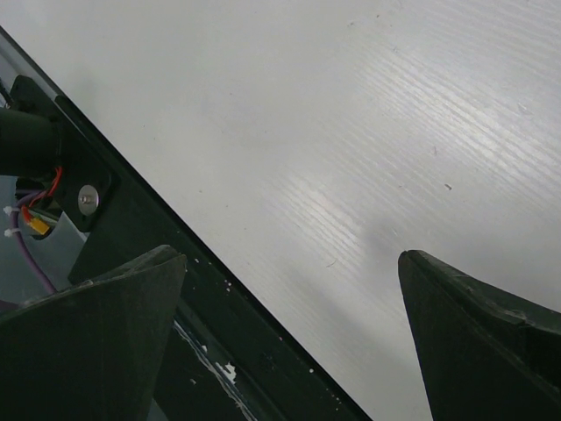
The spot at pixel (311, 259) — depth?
The distance between the lens and the spot at pixel (311, 259) is 26.2 centimeters.
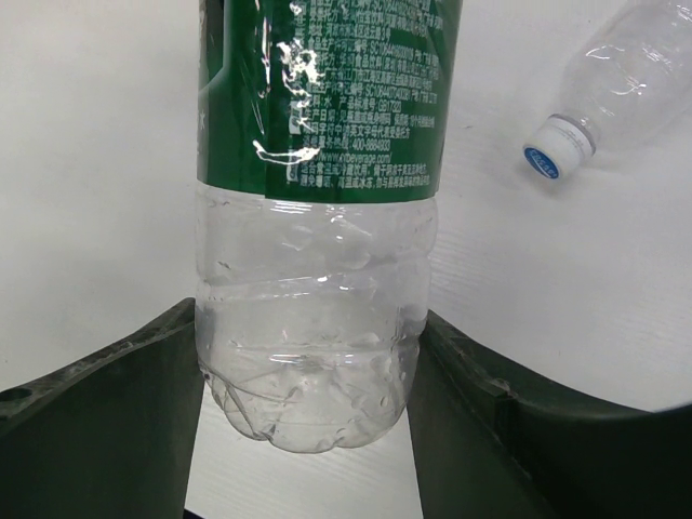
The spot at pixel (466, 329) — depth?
The distance between the lens and the spot at pixel (466, 329) is 29.7 centimeters.
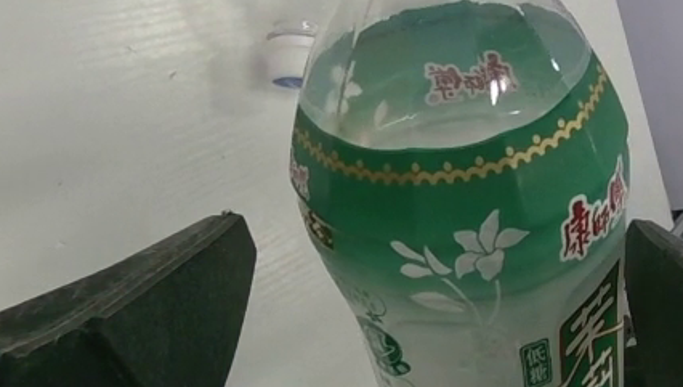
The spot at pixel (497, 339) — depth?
The distance between the lens and the spot at pixel (497, 339) is 12.4 centimeters.
